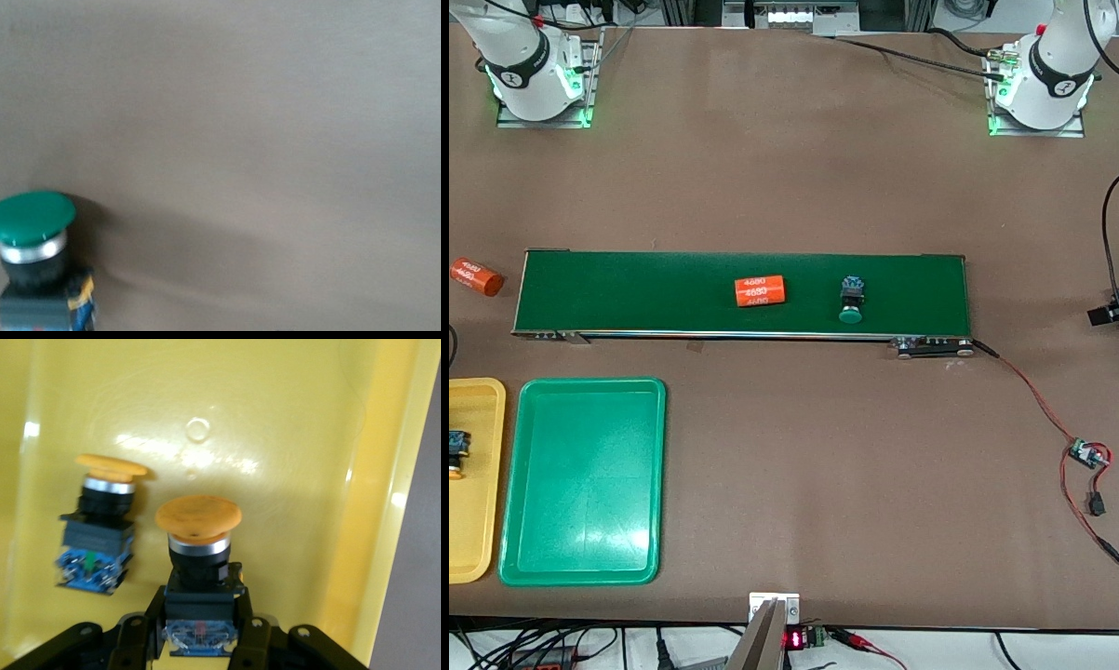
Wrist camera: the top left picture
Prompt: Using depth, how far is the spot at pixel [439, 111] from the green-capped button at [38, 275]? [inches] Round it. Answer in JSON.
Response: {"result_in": 7}

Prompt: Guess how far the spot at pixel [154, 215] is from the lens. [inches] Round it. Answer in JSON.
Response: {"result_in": 8}

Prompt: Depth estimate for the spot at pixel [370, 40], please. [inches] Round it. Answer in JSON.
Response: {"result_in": 7}

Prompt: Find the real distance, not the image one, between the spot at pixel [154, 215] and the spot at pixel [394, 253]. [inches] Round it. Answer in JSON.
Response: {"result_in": 4}

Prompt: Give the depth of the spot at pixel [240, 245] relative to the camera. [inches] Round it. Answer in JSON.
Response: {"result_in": 8}

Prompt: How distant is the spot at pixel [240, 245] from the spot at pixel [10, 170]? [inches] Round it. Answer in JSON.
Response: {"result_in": 4}

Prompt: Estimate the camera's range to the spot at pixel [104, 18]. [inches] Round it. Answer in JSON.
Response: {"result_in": 7}

